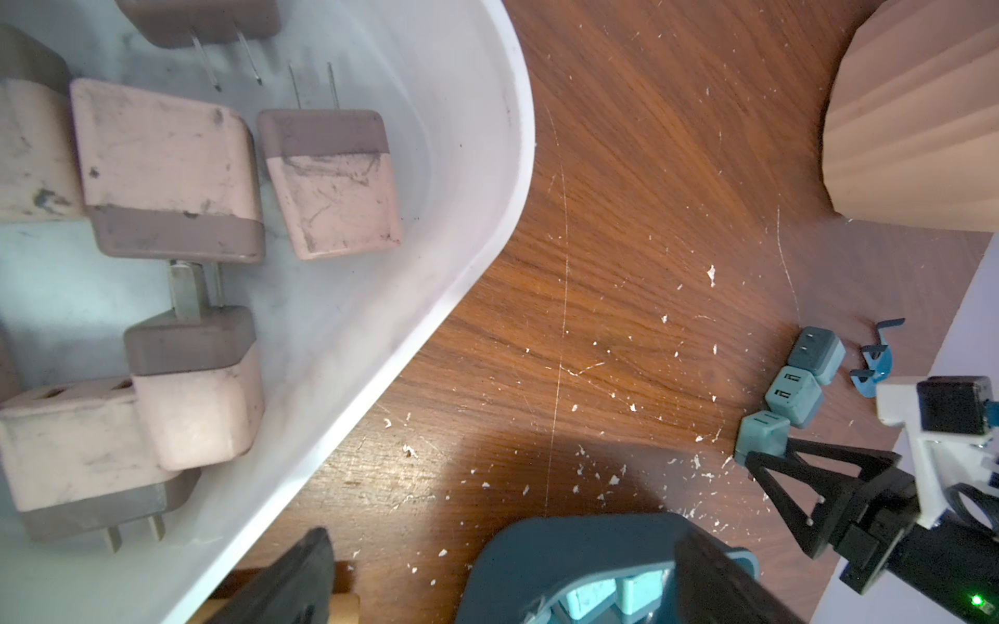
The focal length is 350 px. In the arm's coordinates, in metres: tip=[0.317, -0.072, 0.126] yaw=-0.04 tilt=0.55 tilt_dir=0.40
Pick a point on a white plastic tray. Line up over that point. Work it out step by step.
White plastic tray: pixel (428, 59)
Where the gripper would land: (404, 387)
Offset right in the image ≈ 0.013 m
Offset up in the image ≈ 0.134 m
Image right, in the arm's axes = (cos(yaw), sin(yaw)) = (cos(-0.04), sin(-0.04)) = (0.999, -0.040)
Image up, in the arm's axes = (-sin(yaw), cos(yaw)) = (0.040, 0.999)
Move = offset right · image right + offset up · image up = 0.013 · (0.999, -0.040) + 0.134 · (0.040, 0.999) = (0.018, 0.133) m
Target = tip + move = (0.317, -0.072) + (0.018, 0.133) = (0.335, 0.061) m
Length of the move = √(0.018² + 0.133²) = 0.134 m
Lined up before the move (within 0.02 m)? 0.134 ≥ 0.02, so no
